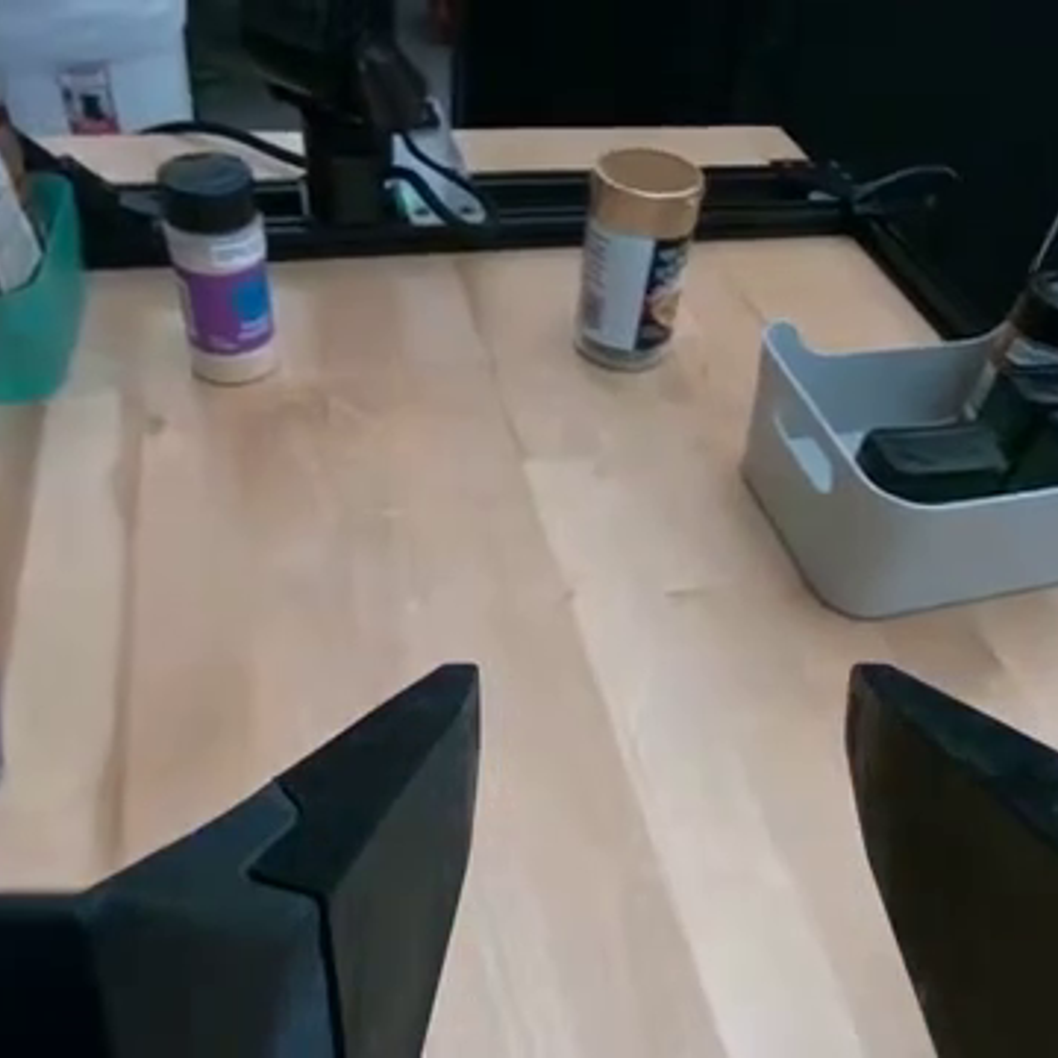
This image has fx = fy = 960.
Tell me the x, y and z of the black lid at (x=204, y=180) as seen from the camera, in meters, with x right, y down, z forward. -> (-0.174, -0.166, 0.446)
